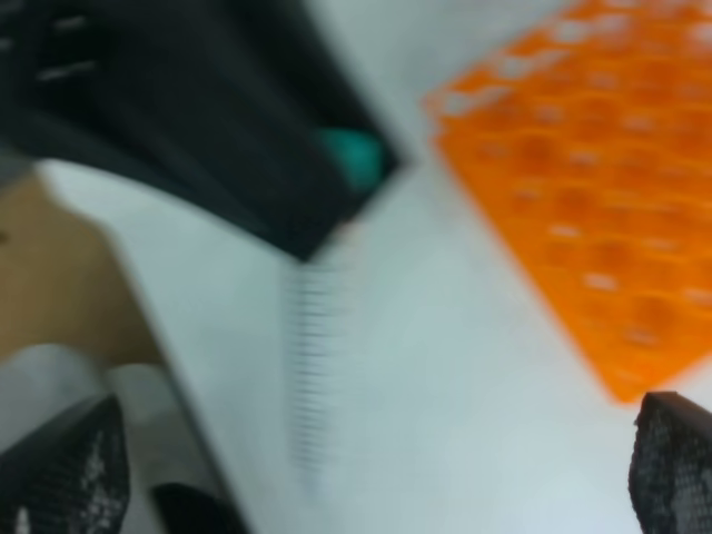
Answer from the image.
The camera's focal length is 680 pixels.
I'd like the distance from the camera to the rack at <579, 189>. Around 365 mm.
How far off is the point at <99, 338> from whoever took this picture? About 1151 mm.
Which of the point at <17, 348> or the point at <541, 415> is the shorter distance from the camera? The point at <541, 415> is nearer the lens.
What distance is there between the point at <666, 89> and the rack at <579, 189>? It's about 72 mm.
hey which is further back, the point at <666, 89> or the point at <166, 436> The point at <166, 436> is the more distant one.
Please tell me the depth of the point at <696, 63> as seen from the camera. Roughly 367 mm from the viewpoint.
